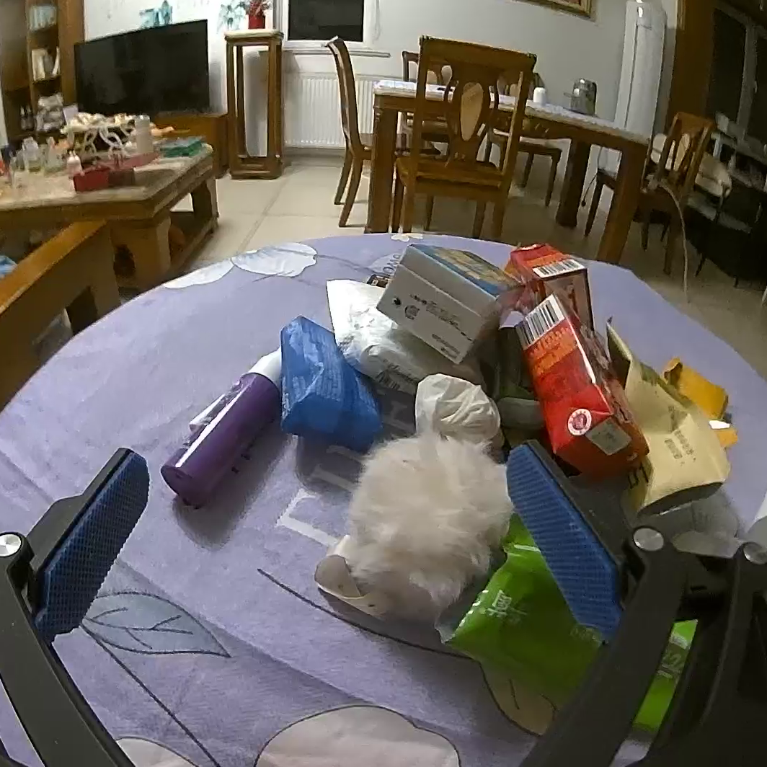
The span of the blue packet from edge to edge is 4.4 cm.
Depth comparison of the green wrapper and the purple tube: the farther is the purple tube.
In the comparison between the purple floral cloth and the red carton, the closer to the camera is the red carton.
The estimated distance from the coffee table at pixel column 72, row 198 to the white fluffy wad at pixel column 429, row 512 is 177.5 cm.
